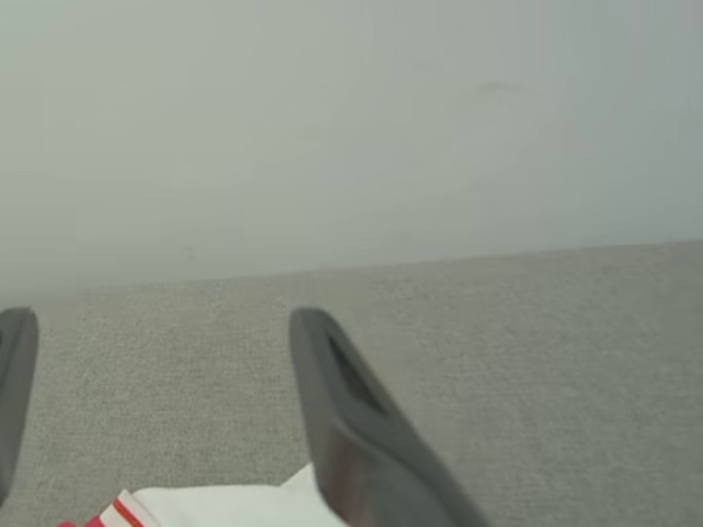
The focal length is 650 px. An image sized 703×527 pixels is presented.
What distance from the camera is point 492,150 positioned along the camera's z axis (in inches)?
23.50

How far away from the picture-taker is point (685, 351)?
367 millimetres

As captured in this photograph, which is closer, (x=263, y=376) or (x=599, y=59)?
(x=263, y=376)

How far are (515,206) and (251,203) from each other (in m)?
0.23

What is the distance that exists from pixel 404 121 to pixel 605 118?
0.16 meters

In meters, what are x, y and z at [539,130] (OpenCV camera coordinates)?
(0.146, -0.108, 0.592)

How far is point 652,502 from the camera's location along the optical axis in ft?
0.92

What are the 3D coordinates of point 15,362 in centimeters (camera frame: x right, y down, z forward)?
(-4.8, 1.4, 8.4)

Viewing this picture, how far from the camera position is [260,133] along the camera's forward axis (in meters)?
0.57

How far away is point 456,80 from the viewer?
0.57 meters

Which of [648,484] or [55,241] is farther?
[55,241]

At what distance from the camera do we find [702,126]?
1.980 feet

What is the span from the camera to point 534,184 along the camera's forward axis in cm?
61.4

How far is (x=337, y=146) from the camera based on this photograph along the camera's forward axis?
58.2 centimetres

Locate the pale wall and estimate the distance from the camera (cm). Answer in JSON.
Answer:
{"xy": [109, 61], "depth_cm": 52.5}

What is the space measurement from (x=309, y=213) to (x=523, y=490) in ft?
1.21

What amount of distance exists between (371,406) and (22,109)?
0.56m

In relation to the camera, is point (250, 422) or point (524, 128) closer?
point (250, 422)
